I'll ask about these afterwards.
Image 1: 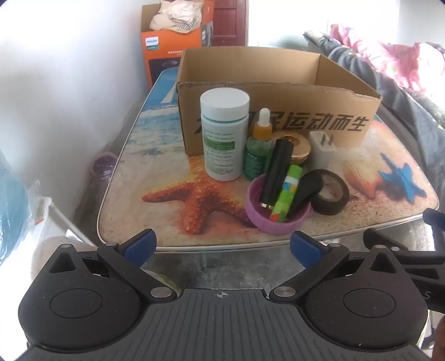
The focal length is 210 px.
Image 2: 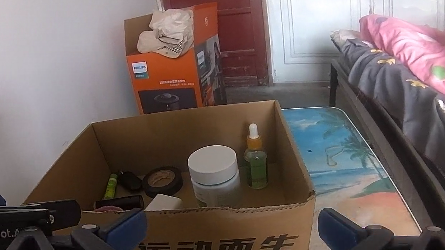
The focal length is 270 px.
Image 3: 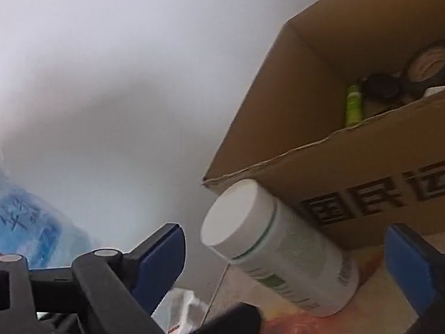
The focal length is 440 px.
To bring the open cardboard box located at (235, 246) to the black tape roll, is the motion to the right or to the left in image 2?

Left

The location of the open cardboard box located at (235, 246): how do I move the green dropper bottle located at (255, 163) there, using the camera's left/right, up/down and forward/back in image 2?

Left: 2.7 centimetres, down: 6.8 centimetres, back: 13.0 centimetres

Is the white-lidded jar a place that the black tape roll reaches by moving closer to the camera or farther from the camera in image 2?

Closer

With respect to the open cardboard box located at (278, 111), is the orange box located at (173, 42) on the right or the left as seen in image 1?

Left

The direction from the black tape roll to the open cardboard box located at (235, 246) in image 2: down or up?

Down

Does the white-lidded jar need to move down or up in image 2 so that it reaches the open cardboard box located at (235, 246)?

Down

